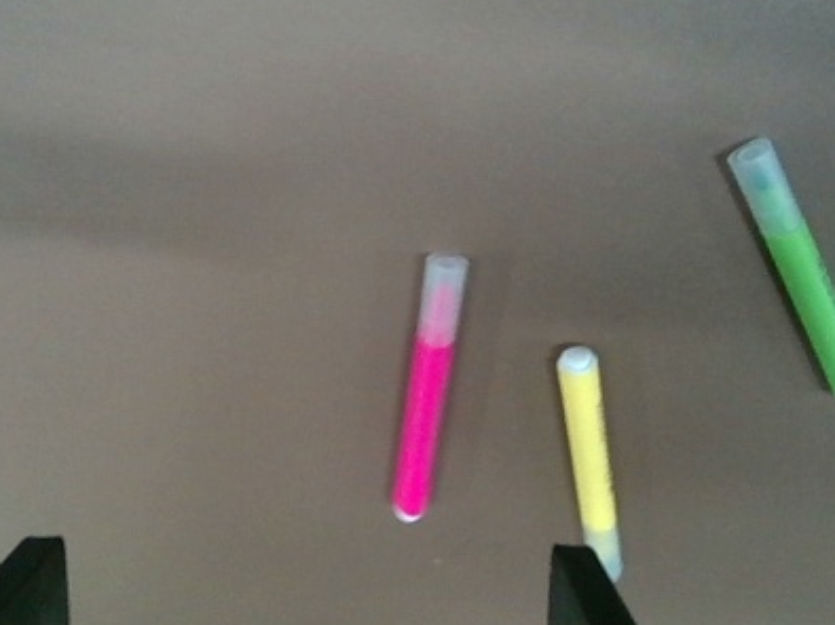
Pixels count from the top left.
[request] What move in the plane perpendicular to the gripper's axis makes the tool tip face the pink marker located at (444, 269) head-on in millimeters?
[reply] Right by 43 millimeters / up by 54 millimeters
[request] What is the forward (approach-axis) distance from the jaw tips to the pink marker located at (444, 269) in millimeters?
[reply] Approx. 158 millimeters
